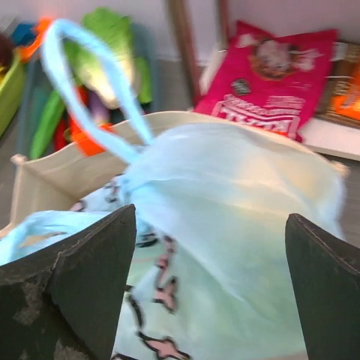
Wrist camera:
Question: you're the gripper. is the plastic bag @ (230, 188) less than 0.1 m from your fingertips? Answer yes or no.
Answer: yes

